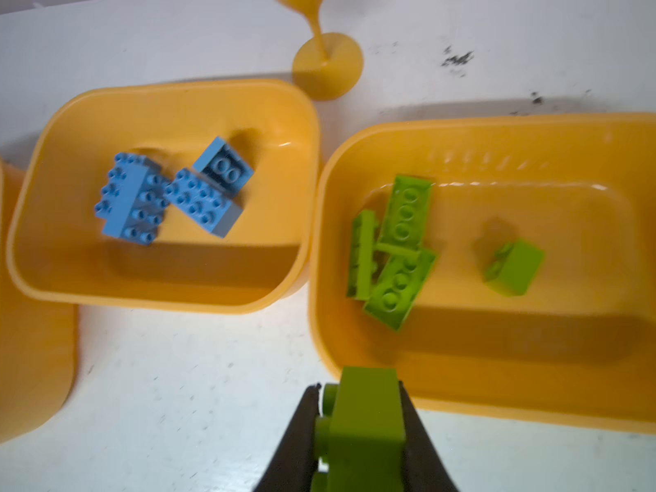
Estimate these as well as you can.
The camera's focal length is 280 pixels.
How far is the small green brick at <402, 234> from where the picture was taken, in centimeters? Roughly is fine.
21 cm from the camera.
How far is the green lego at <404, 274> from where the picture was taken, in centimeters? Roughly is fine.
22 cm from the camera.
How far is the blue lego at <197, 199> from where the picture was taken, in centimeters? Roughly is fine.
25 cm from the camera.
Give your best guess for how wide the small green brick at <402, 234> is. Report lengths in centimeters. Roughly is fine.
It measures about 3 cm.
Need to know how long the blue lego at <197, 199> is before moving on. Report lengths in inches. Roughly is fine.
Roughly 3 in.
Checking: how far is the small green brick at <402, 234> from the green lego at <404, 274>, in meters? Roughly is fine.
~0.03 m
